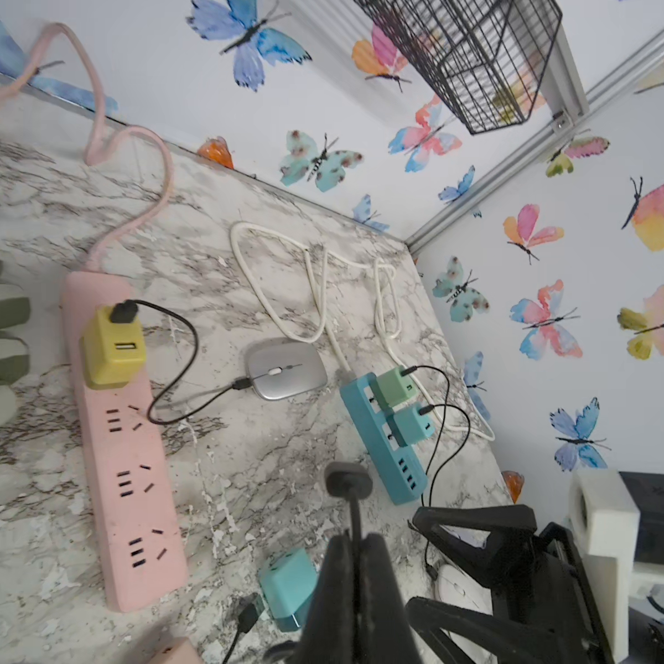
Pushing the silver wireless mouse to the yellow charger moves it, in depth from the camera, closer
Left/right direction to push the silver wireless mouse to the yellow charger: left.
